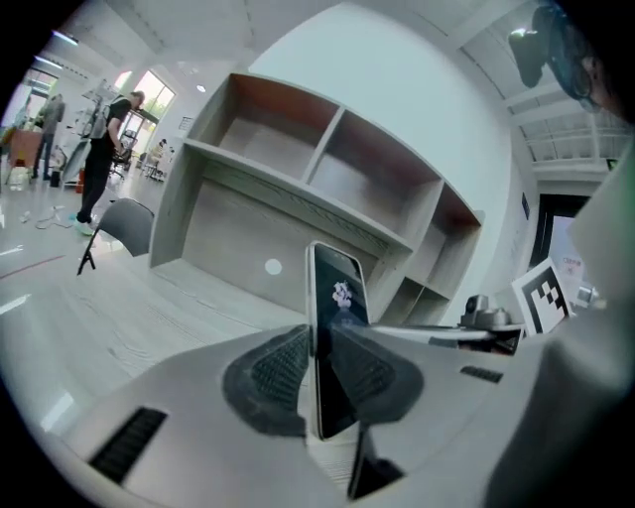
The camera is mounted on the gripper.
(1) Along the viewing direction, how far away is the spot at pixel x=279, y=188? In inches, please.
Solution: around 14.6 in
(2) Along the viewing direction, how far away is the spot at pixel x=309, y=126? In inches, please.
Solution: around 13.9 in
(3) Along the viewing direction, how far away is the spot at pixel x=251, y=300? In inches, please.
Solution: around 16.3 in
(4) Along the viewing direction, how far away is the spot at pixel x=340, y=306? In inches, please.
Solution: around 5.4 in
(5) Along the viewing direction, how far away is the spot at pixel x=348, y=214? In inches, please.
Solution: around 12.2 in
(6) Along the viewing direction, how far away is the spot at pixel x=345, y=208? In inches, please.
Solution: around 11.4 in
